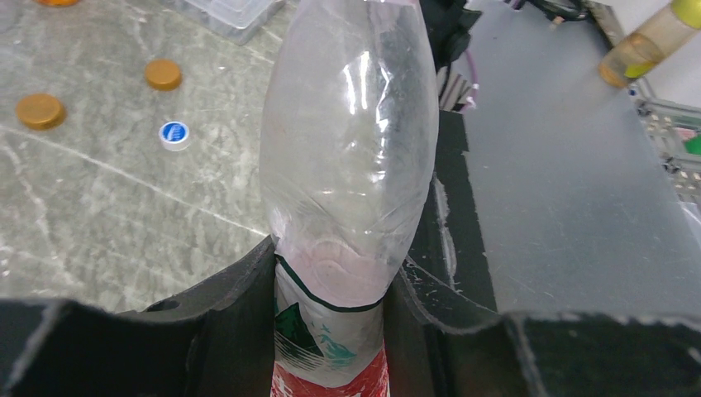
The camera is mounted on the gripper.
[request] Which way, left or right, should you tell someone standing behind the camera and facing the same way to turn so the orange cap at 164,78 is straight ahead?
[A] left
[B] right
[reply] A
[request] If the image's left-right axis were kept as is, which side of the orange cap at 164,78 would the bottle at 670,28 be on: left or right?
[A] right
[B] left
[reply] A
